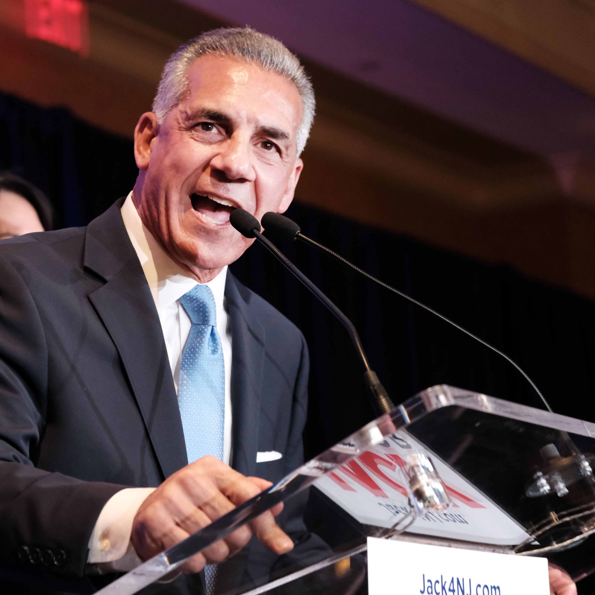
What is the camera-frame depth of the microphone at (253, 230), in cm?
243.8
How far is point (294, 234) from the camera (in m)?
2.516
